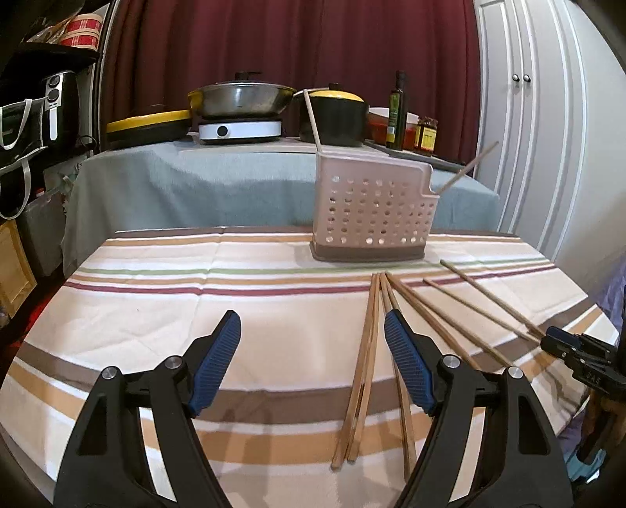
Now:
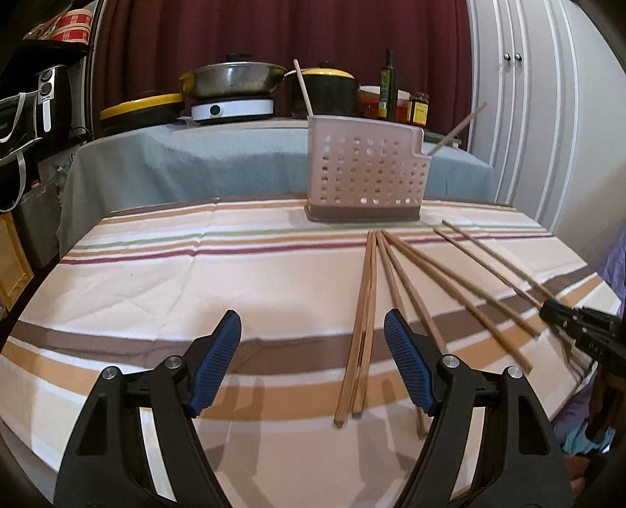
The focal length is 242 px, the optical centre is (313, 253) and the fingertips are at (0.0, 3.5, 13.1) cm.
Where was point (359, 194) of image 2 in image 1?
[365, 235]
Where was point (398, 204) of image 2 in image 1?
[404, 244]
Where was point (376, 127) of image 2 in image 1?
[385, 167]
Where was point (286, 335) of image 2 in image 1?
[291, 387]
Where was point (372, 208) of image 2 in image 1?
[377, 248]
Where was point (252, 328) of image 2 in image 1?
[258, 378]
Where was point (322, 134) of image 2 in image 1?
[330, 174]
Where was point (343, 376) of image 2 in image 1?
[341, 426]
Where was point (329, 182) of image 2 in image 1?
[335, 222]
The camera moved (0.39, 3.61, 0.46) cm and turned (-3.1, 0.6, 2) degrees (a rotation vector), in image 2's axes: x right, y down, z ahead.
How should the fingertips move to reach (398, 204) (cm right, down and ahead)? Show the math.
Match in image 1: (404, 244)
Lens distortion: too large to triangulate
Depth by eye ≈ 34.1 cm
Right of the camera ≈ 12.8 cm
Down from the camera ≈ -7.2 cm
From the fingertips = (right, down, depth) - fingertips = (12.8, -7.2, 34.1) - (0.0, 3.5, 13.1) = (12.8, -10.7, 21.0) cm
Between the fingers? no
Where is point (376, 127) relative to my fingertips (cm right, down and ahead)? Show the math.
Match in image 1: (385, 167)
Lens distortion: too large to triangulate
Depth by eye ≈ 27.1 cm
Right of the camera ≈ 8.1 cm
Down from the camera ≈ -16.0 cm
From the fingertips = (right, down, depth) - fingertips = (8.1, -16.0, 27.1) - (0.0, 3.5, 13.1) = (8.1, -19.5, 14.0) cm
Between the fingers? no
